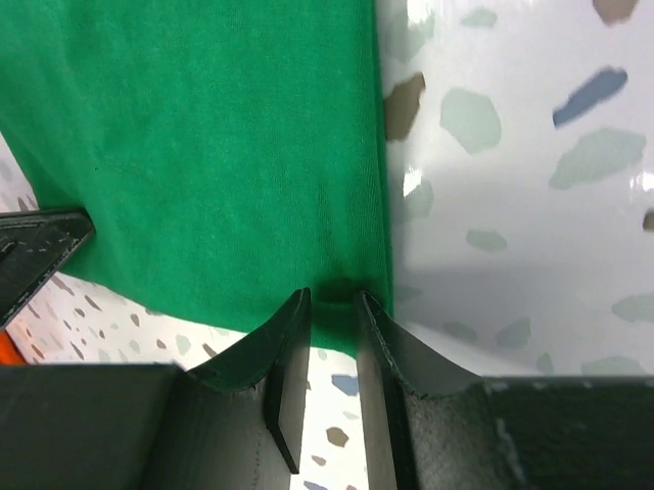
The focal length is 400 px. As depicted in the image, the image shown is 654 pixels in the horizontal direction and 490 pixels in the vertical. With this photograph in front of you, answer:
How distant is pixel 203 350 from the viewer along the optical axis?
234 mm

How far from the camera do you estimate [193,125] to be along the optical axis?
0.498ft

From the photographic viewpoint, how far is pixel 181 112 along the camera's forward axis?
0.152m

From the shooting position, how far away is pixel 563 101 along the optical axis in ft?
0.310

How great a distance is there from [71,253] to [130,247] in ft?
0.128

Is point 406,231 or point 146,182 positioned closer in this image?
point 406,231

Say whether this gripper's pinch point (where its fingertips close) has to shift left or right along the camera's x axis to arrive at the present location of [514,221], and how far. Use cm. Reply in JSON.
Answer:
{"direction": "right", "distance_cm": 5.2}

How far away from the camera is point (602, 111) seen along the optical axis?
0.092 meters

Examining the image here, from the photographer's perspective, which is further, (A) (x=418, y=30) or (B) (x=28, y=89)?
(B) (x=28, y=89)

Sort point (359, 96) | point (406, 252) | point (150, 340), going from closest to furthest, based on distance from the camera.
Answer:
1. point (359, 96)
2. point (406, 252)
3. point (150, 340)

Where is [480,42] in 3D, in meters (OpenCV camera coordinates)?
(0.036, -0.051, 0.098)

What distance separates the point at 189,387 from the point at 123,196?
18.1cm

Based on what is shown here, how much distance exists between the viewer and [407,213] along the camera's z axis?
0.129 meters

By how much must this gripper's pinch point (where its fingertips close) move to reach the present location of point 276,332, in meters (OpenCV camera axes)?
(-0.013, 0.002, -0.049)

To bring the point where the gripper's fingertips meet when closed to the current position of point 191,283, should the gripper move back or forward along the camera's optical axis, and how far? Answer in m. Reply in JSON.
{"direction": "forward", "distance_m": 0.046}

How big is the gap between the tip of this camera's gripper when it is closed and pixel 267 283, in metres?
0.033

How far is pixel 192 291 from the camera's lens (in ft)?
0.650

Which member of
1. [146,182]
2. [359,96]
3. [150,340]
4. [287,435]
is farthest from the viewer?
[150,340]

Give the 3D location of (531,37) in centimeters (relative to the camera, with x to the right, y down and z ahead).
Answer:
(4.6, -5.0, 9.2)

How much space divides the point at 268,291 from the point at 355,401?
0.066 m

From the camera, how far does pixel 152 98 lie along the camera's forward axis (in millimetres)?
157

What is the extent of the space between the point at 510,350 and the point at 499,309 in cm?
1.6

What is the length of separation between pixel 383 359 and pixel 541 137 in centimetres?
6.8

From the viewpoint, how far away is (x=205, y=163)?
6.17 inches

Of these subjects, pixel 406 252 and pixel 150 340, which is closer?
pixel 406 252

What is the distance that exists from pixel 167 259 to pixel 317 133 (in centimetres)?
11.3

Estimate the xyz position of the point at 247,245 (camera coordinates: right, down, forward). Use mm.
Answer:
(-36, -2, 164)
